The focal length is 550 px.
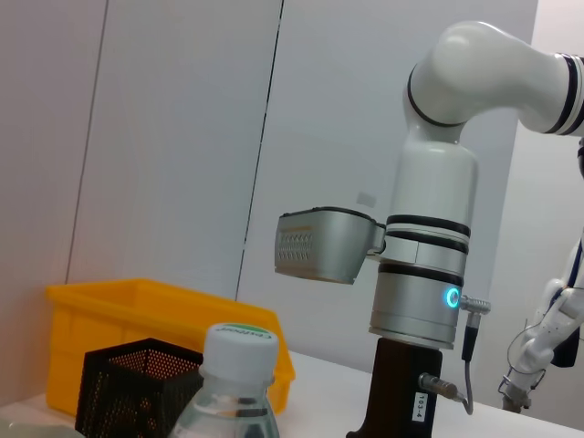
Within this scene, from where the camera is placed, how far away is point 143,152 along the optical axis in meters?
0.678

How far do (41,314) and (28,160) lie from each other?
0.156 metres

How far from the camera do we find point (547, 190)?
237.0 cm

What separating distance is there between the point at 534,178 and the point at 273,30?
180.2 centimetres

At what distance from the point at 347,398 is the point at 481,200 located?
357mm

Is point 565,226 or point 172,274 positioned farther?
point 565,226

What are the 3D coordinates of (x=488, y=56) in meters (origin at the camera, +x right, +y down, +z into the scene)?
(0.146, -0.119, 0.404)

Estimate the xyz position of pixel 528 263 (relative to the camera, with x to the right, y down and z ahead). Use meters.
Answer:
(1.032, 0.177, 2.384)

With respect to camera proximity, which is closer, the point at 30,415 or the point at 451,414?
the point at 30,415

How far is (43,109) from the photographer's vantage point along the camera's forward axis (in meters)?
0.533

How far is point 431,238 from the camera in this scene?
0.416 metres

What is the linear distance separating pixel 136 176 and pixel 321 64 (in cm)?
40.7

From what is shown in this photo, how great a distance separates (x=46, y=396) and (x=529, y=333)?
1.652 meters

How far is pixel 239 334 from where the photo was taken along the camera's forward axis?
0.235 metres

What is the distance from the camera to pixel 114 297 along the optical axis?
2.009ft

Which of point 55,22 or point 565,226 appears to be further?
point 565,226

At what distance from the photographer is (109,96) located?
0.612 m

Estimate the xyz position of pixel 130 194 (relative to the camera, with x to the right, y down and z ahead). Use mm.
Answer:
(-185, -32, 666)

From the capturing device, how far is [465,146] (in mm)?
848

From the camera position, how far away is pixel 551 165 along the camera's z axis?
93.19 inches

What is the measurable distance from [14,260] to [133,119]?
0.709ft

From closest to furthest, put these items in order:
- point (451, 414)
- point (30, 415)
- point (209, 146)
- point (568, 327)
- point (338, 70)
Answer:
point (30, 415) < point (451, 414) < point (209, 146) < point (338, 70) < point (568, 327)

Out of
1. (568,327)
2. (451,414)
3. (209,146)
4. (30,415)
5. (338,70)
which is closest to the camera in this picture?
(30,415)
